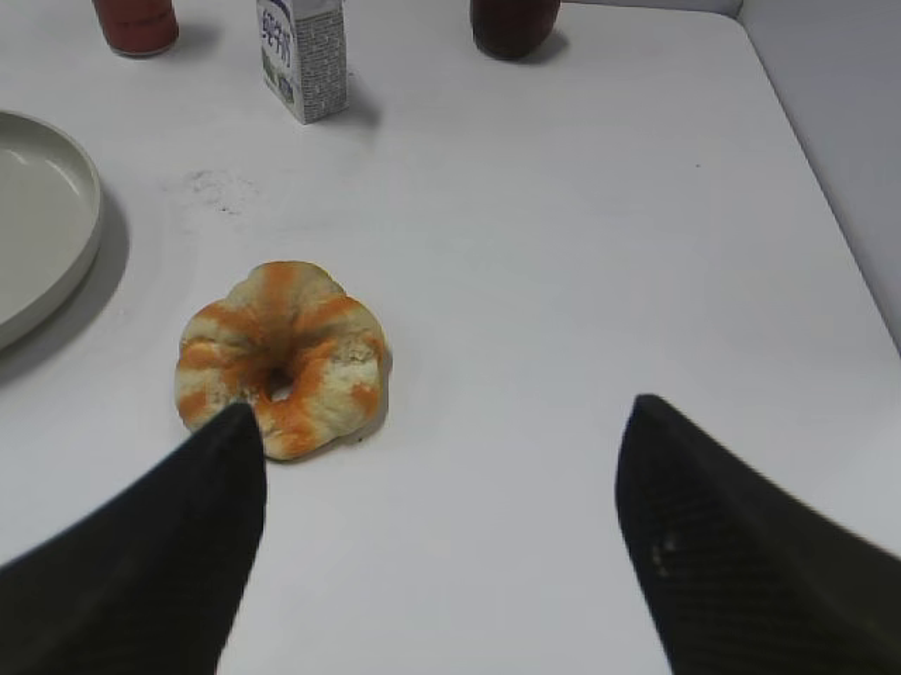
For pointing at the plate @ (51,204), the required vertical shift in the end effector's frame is down.
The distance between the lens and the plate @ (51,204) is 42.8 centimeters.
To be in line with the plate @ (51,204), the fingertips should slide 23.7 centimeters left.
